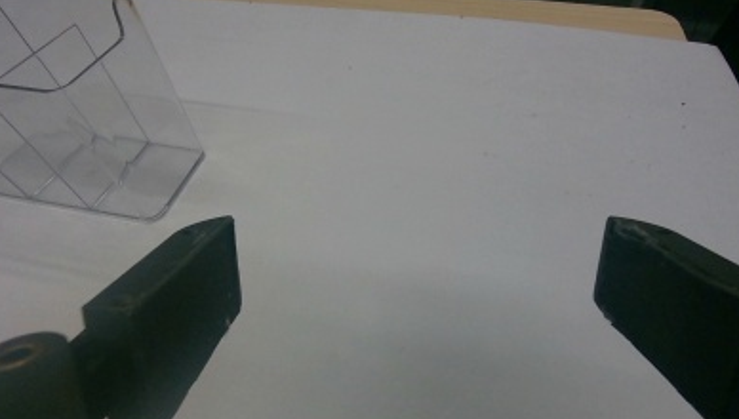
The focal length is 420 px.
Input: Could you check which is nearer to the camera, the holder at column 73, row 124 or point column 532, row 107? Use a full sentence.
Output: Of the holder at column 73, row 124 and point column 532, row 107, the camera is closer to the holder at column 73, row 124.
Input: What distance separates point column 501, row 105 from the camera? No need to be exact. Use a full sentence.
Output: Point column 501, row 105 lies at roughly 28 cm from the camera.
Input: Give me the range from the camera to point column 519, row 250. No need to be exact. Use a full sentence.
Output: The camera sees point column 519, row 250 at a depth of 21 cm.
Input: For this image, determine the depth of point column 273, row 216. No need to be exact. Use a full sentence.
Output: By my estimate, point column 273, row 216 is 23 cm from the camera.
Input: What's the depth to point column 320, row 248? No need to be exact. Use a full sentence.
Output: Along the camera's viewing axis, point column 320, row 248 is 21 cm out.
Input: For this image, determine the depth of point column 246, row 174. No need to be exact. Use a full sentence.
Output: The range from the camera to point column 246, row 174 is 25 cm.
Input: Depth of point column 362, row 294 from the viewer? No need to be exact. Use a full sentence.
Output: From the lens, point column 362, row 294 is about 20 cm away.
